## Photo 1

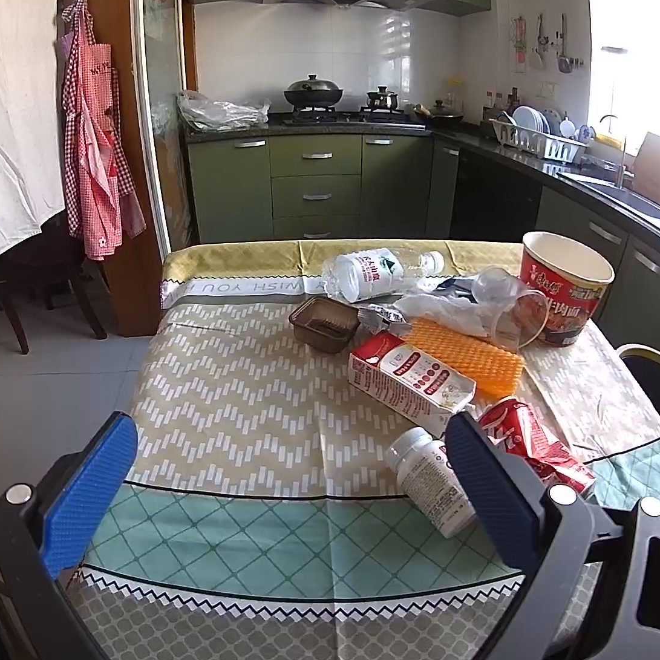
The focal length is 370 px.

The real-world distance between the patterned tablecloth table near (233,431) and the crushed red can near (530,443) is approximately 24.4 cm.
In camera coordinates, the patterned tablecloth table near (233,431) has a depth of 31.6 cm.
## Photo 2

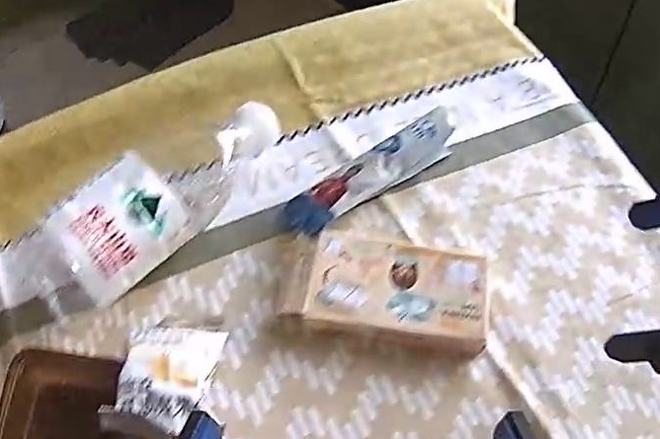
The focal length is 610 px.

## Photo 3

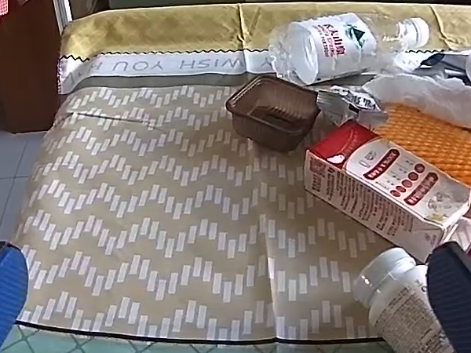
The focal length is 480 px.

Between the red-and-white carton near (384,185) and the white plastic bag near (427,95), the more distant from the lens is the white plastic bag.
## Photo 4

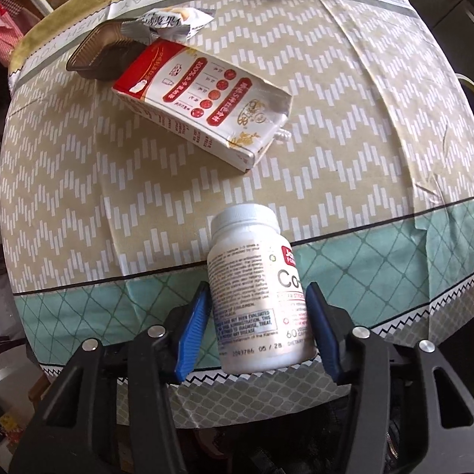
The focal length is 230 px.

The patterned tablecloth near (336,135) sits 15.7 cm from the camera.
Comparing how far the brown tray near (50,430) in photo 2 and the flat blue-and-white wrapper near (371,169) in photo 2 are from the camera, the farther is the flat blue-and-white wrapper.
